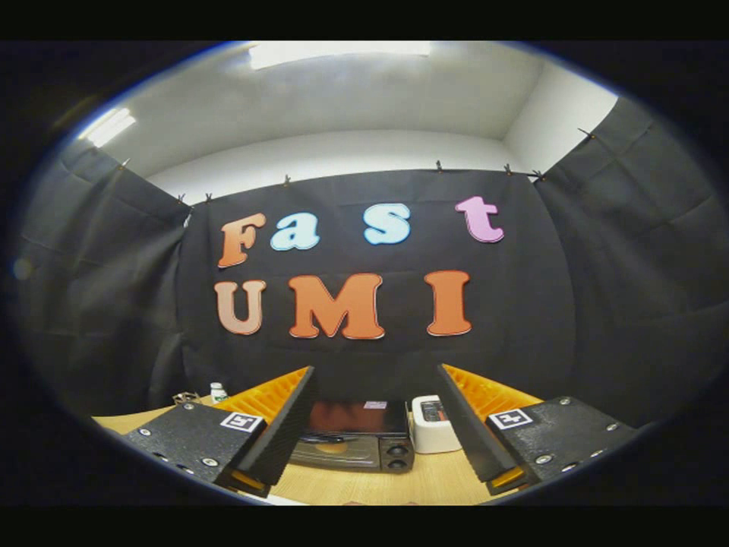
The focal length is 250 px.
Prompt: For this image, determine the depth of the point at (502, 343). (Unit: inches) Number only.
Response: 32.6

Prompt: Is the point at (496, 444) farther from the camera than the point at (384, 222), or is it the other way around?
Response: point at (384, 222)

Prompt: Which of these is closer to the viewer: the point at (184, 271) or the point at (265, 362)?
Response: point at (265, 362)

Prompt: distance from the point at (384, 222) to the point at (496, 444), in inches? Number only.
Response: 39.0

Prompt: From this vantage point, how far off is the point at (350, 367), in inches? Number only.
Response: 35.5

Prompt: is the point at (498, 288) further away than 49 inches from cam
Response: No

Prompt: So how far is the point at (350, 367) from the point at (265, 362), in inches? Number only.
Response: 15.3

